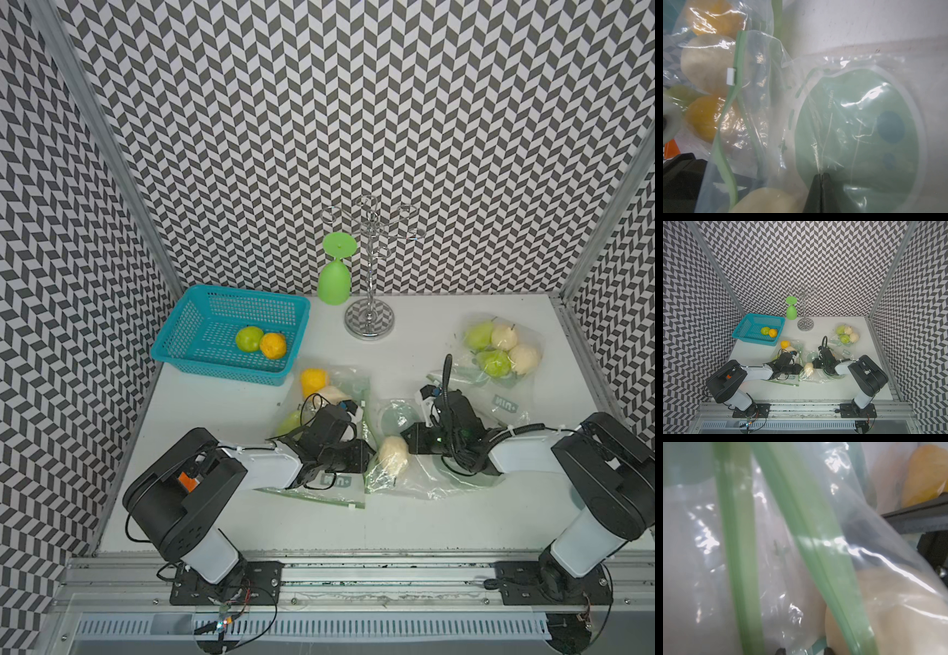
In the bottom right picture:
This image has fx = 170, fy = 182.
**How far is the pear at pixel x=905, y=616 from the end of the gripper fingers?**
0.061 meters

